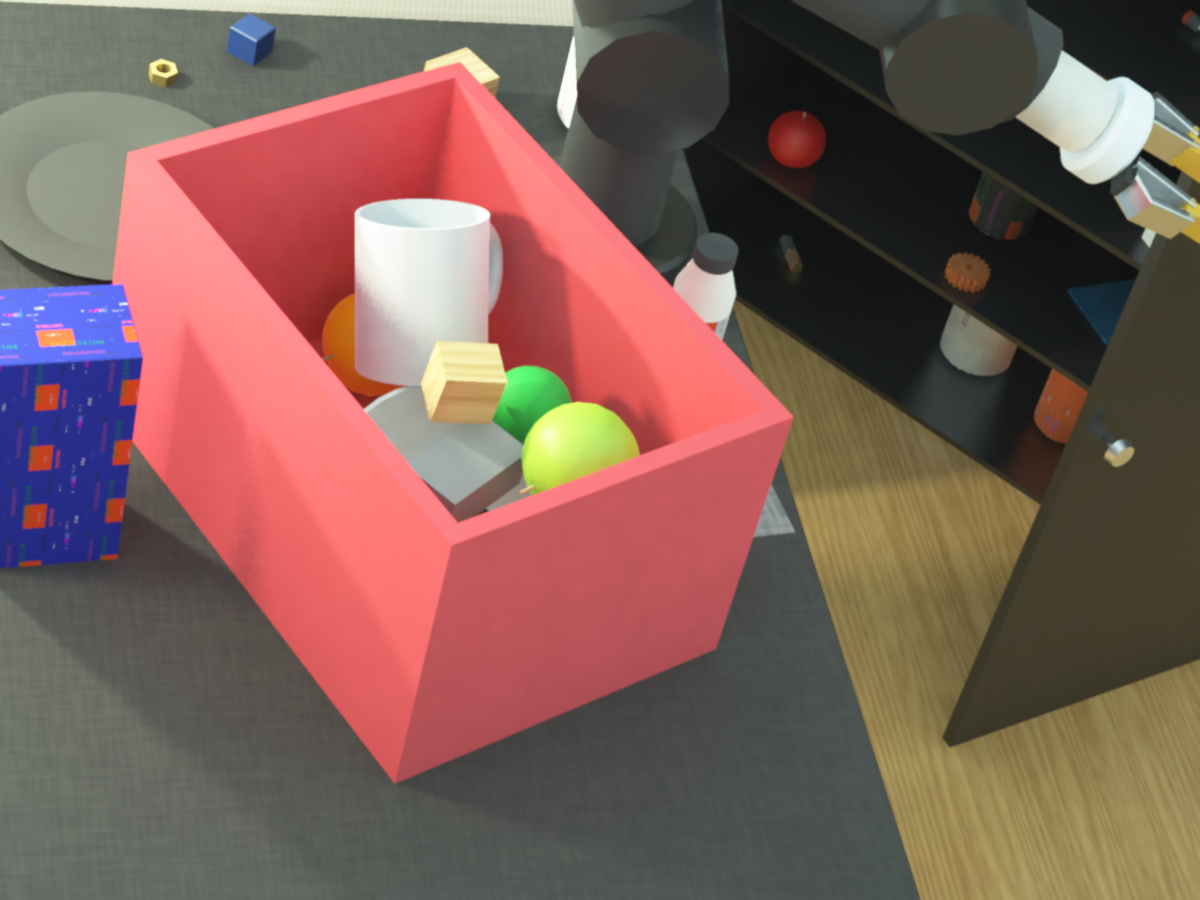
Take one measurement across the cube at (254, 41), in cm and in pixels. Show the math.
Real span ≈ 3.7 cm
Edges: (230, 28), (271, 51)
Apparent span = √((271 - 230)² + (51 - 28)²) = 47 px
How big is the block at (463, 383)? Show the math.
Real span ≈ 5.1 cm
Edges: (461, 422), (466, 342)
Apparent span = √((466 - 461)² + (422 - 342)²) = 80 px
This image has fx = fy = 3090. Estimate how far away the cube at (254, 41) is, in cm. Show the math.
Distance = focal length · real span / apparent span = 3090 · 3.7 / 47 = 243.3 cm
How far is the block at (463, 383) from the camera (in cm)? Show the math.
Distance = focal length · real span / apparent span = 3090 · 5.1 / 80 = 197.0 cm
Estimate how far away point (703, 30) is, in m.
2.17
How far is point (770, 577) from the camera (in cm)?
214.4
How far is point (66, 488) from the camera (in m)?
1.97
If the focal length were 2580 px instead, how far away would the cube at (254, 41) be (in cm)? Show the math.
Distance = focal length · real span / apparent span = 2580 · 3.7 / 47 = 203.1 cm
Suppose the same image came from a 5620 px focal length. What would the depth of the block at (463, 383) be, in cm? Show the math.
Distance = focal length · real span / apparent span = 5620 · 5.1 / 80 = 358.3 cm
